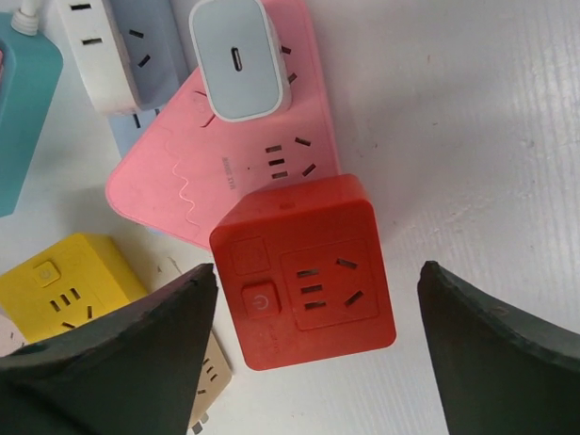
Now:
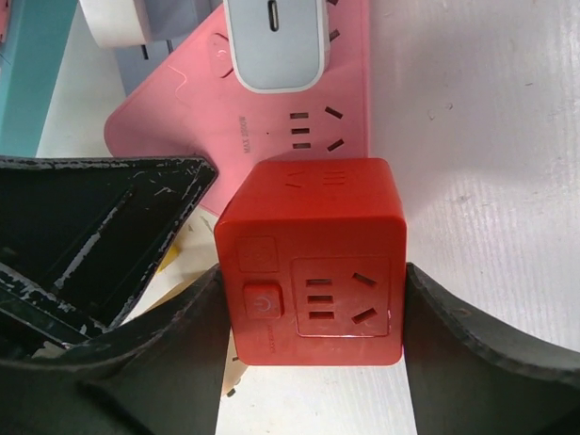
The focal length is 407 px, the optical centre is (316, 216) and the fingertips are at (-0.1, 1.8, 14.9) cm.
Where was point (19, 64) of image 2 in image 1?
[5, 126]
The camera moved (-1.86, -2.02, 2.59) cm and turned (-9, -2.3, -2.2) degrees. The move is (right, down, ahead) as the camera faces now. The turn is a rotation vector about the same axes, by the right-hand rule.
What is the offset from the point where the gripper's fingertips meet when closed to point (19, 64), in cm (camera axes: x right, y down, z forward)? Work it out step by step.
In image 1: (5, 126)
Lens distortion: small
Corrected for the turn = (5, 126) rotated by (9, 2.3, 2.2) degrees = (20, 48)
Disparity in y = 48 − 64 = -16 px
Pixels from centre = 48 − 216 = -168 px
Depth = (focal length × move down − pixels from centre × move ahead) ÷ disparity = (407 × (-2.02) − (-168) × 2.59) ÷ (-16) = (-822.14 − (-435.12)) ÷ (-16) = -387.02 ÷ (-16) = 24.2 cm
Right of the camera = (x − centre x) × depth ÷ focal length = (19 − 316) × 24.2 ÷ 407 = -17.7 cm
Down from the camera = (y − centre y) × depth ÷ focal length = (64 − 216) × 24.2 ÷ 407 = -9.0 cm
Offset = (right, down, depth) − fingertips = (-17.7, -9.0, 24.2) − (-0.1, 1.8, 14.9) = (-17.6, -10.8, 9.3) cm
Is that point where the fingertips would close? no
